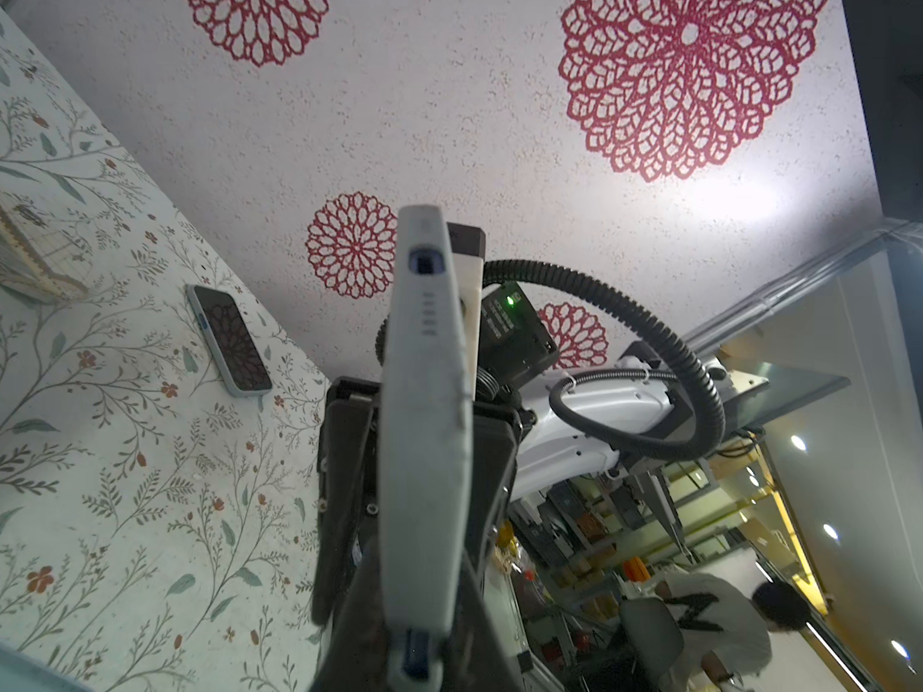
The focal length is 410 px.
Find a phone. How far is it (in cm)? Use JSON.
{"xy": [215, 308], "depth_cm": 50.8}
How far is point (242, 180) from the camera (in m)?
0.64
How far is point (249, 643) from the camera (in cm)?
32.5
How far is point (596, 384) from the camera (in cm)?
38.8
